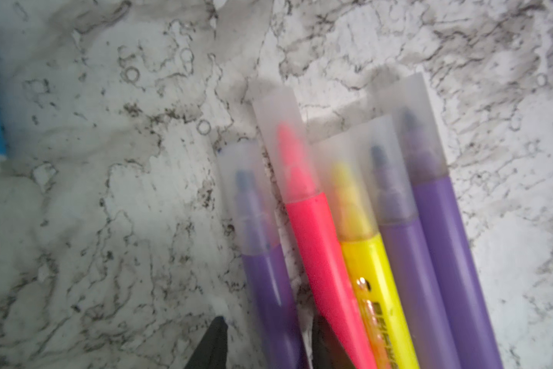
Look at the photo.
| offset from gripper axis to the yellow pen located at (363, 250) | 34 mm to the right, then 27 mm up |
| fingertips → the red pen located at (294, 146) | 63 mm |
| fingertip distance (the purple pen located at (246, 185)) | 50 mm |
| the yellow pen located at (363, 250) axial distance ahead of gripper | 8 mm |
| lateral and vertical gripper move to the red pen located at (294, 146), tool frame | 10 mm to the right, then 57 mm up |
